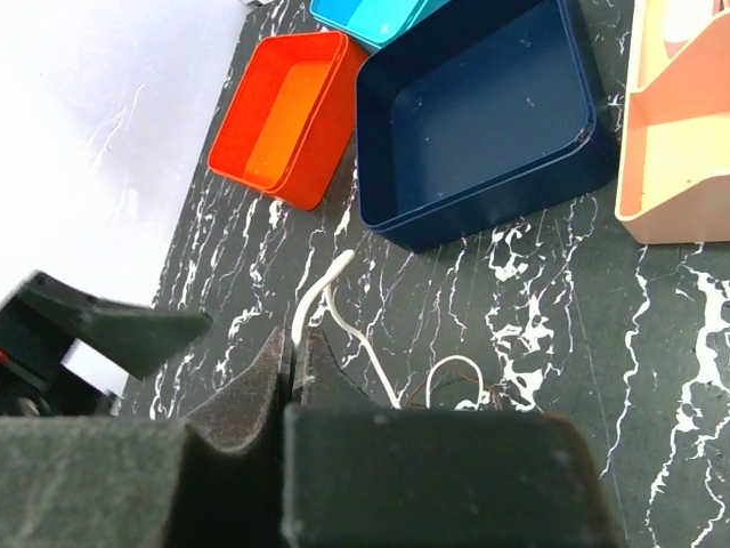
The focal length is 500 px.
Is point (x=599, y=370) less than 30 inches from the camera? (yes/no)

Yes

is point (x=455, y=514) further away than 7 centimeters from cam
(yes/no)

No

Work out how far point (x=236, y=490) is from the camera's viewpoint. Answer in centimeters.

About 5.0 centimeters

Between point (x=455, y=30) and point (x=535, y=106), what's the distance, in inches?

About 4.3 inches

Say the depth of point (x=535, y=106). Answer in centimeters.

About 39.9 centimeters

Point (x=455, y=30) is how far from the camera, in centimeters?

About 44.3 centimeters

